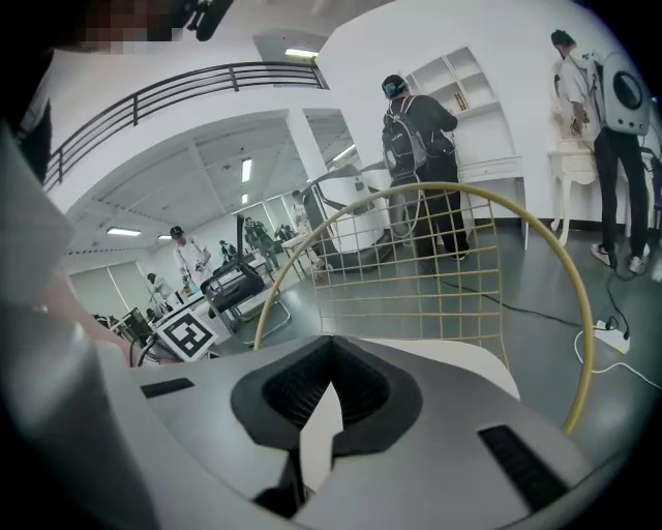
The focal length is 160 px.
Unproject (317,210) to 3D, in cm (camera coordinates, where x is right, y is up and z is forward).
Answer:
(-16.5, 53.9, 167.9)

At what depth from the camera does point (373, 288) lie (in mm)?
1334

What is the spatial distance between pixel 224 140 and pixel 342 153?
3.761m

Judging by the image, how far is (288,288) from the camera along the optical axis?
2.071 m

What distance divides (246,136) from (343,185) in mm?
2595

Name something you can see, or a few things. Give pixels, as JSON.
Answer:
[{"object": "seat", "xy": [455, 362]}]

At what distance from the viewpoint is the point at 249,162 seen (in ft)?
9.151

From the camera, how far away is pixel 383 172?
1.742 meters

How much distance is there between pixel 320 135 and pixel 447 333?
463.2cm

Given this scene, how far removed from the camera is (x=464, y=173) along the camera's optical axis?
999 millimetres

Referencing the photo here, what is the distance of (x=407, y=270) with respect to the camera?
1.367m

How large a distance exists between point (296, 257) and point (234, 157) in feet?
12.382

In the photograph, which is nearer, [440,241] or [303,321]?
[303,321]

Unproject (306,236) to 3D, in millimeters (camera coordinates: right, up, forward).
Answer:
(-382, 346, 2323)

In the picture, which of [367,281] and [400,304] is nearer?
[400,304]

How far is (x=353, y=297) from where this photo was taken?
1323 millimetres

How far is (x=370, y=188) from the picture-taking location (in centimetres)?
185.8

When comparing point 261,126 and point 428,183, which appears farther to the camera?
point 261,126
